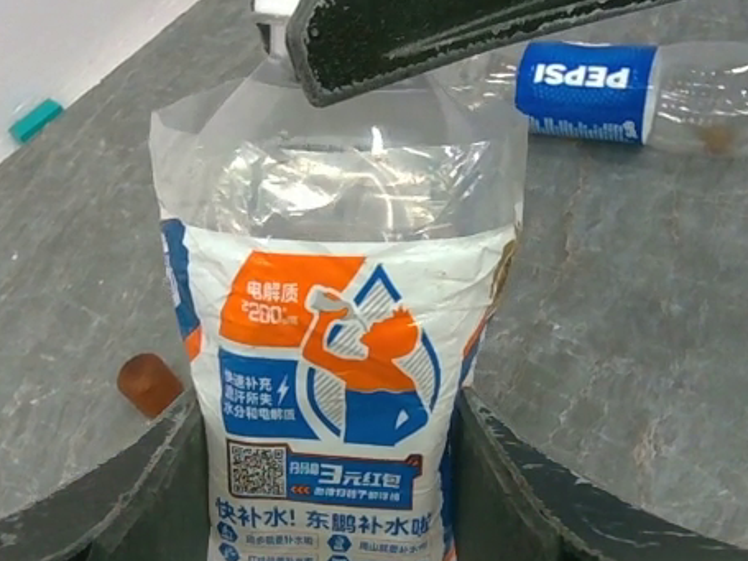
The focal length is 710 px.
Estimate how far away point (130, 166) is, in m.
0.578
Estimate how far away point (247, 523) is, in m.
0.103
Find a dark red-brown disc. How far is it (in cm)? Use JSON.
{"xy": [152, 384], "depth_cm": 40.3}
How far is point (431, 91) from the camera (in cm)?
11.9
